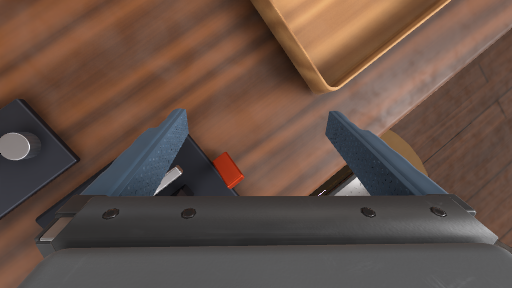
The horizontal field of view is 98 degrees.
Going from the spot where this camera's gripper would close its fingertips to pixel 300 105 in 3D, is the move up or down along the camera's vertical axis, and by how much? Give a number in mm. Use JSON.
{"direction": "up", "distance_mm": 38}

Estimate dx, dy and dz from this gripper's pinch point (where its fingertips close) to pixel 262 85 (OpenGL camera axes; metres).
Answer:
(0.008, 0.065, -0.120)

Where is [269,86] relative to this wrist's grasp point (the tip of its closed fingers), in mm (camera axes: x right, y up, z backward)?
(18, 64, -122)

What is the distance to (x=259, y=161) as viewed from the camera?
0.337 meters

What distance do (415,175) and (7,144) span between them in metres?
0.393

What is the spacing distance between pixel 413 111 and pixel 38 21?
1511 mm

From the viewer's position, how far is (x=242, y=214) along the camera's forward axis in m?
0.072

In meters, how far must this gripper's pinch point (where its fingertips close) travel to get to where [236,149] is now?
0.129

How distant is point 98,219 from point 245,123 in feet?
0.877

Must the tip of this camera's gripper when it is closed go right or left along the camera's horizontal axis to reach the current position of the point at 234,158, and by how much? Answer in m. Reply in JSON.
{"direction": "left", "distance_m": 0.034}

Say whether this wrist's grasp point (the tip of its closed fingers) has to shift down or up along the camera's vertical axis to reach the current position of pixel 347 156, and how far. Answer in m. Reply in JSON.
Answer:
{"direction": "down", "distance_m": 0.030}

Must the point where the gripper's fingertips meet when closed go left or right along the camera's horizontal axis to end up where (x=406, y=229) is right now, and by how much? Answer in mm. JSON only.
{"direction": "right", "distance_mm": 44}

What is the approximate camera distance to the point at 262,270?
0.178ft

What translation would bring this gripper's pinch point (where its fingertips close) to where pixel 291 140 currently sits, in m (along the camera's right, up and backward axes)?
(0.052, -0.015, -0.134)

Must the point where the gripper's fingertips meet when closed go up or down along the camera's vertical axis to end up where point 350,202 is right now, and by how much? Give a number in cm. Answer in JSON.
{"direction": "down", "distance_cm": 4.1}

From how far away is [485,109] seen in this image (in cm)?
133.1

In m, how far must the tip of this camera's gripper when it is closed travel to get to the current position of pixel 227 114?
0.125

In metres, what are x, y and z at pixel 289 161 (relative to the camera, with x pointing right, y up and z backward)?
(0.052, -0.027, -0.344)

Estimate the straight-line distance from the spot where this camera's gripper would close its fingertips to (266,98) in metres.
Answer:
0.132

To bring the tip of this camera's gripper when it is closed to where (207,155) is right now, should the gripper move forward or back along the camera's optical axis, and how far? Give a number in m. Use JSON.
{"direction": "forward", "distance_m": 0.116}
